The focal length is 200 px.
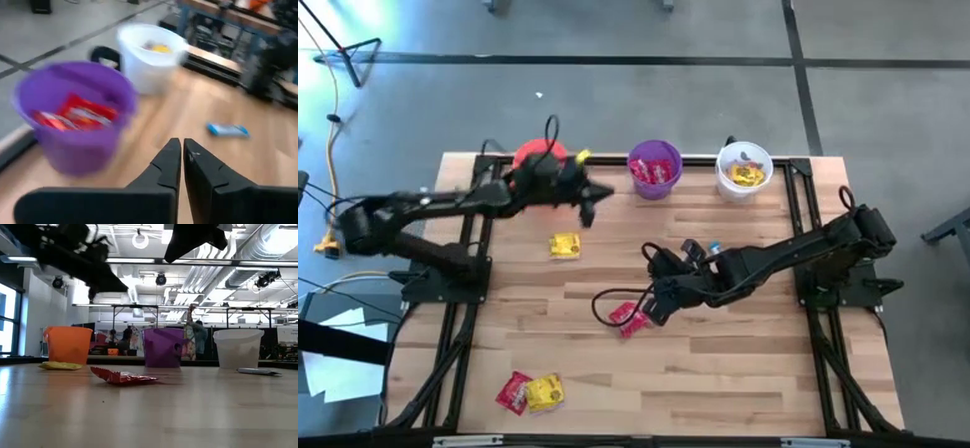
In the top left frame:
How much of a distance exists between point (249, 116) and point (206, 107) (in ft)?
0.377

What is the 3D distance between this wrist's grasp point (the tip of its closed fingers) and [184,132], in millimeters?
306

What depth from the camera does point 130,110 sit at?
25.5cm

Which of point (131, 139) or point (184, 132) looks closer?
point (131, 139)

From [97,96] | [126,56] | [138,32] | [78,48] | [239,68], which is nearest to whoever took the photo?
[97,96]

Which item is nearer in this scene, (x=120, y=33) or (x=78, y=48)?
(x=120, y=33)

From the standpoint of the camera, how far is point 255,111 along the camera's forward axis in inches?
20.01

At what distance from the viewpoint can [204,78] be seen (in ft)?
1.931

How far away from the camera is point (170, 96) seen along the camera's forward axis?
1.607 feet

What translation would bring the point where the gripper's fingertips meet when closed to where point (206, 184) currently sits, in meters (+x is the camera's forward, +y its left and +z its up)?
(-0.047, 0.001, -0.002)

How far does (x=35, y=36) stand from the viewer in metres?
2.385

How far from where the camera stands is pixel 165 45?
498 mm

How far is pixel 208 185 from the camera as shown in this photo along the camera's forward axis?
59 mm

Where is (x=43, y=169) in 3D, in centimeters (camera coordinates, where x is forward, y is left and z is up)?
(30.2, 15.3, -8.3)

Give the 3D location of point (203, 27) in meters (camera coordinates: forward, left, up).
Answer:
(3.030, -0.835, 1.291)

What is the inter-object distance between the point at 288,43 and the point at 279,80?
13.1cm

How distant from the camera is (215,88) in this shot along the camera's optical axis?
1.828 feet

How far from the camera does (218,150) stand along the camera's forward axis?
0.387 m

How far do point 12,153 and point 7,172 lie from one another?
0.026 metres

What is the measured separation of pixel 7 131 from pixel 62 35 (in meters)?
1.601

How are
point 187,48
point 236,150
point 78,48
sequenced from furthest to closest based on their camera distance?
point 78,48 > point 187,48 > point 236,150

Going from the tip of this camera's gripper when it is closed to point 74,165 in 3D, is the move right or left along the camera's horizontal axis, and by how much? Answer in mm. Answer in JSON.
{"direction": "left", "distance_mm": 120}

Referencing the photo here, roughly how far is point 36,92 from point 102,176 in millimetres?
149

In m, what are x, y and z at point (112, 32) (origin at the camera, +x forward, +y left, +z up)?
(2.868, 0.503, 1.109)

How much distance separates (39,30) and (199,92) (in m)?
2.617

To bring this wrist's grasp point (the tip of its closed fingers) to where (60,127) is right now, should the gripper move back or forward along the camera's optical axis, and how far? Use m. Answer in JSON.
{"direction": "forward", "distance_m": 0.139}
